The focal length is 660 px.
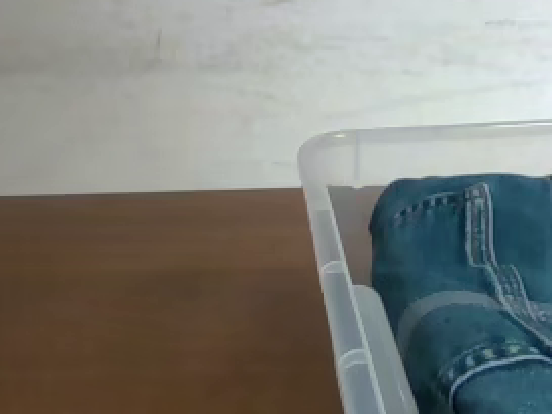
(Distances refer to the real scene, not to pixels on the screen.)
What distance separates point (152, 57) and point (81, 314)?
252 mm

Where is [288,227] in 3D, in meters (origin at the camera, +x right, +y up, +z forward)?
(0.012, -0.018, 0.561)

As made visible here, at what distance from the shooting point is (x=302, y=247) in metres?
0.525

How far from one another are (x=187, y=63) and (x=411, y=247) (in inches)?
14.26

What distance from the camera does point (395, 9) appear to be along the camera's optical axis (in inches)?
22.35

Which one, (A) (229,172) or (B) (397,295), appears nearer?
(B) (397,295)

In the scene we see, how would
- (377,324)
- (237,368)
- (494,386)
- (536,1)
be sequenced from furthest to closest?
(536,1), (237,368), (377,324), (494,386)

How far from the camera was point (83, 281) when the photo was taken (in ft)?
1.645

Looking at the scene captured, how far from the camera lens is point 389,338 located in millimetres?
244

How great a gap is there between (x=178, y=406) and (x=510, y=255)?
198mm

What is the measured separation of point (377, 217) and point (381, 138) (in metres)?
0.042

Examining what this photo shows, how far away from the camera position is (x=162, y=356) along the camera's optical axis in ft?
1.339

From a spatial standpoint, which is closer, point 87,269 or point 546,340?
point 546,340

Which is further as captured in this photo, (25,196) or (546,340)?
(25,196)

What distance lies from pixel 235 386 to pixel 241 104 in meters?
0.309

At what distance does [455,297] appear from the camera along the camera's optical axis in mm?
256

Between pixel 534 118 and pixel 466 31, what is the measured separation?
0.341 ft

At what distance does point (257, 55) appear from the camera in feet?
1.950

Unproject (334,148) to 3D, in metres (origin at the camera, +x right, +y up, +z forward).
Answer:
(0.031, 0.029, 0.337)

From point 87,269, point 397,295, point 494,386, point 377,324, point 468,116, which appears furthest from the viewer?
point 468,116

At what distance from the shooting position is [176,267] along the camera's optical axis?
511 millimetres

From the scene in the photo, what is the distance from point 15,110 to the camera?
63.5 cm

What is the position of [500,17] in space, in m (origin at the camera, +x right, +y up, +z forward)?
(0.192, 0.161, 0.563)
